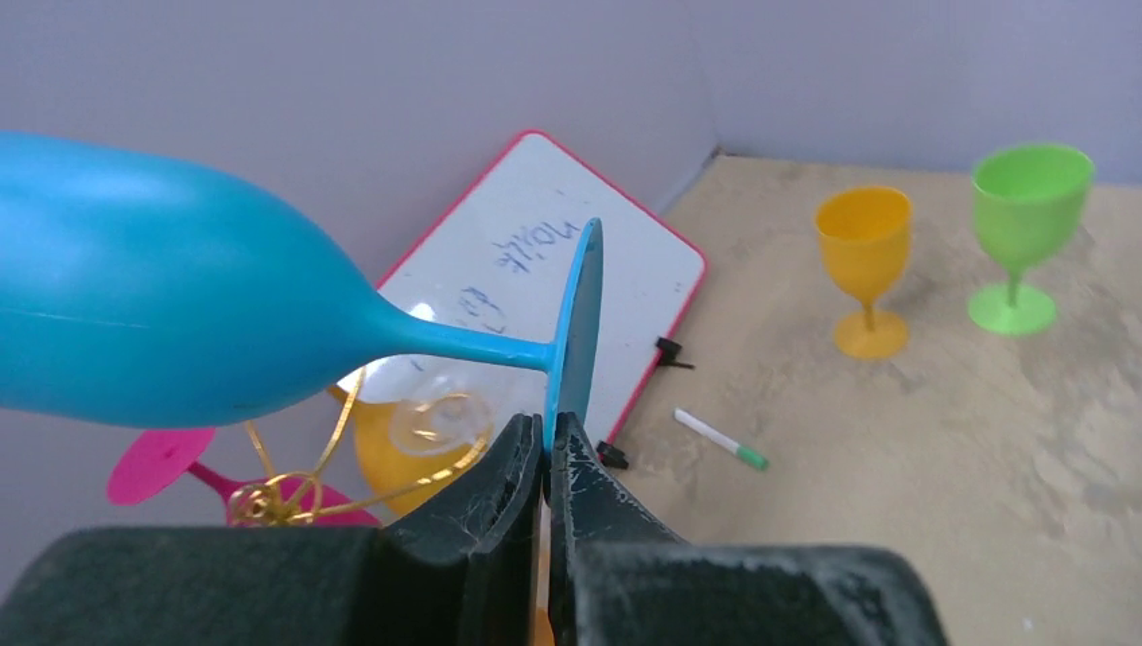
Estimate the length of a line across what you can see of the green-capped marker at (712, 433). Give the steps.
Actual span ~ 11.8 cm
Edges: (675, 410), (767, 467)
Apparent span = sqrt((767 - 675)**2 + (467 - 410)**2) = 108 px
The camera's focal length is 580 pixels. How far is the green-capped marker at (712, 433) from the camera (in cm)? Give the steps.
Distance = focal length * actual span / apparent span = 580 * 11.8 / 108 = 63.4 cm
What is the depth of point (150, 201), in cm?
13.2
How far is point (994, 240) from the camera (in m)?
0.516
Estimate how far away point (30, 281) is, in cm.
12.3
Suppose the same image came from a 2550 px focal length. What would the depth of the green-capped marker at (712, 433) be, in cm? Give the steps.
Distance = focal length * actual span / apparent span = 2550 * 11.8 / 108 = 278.6 cm
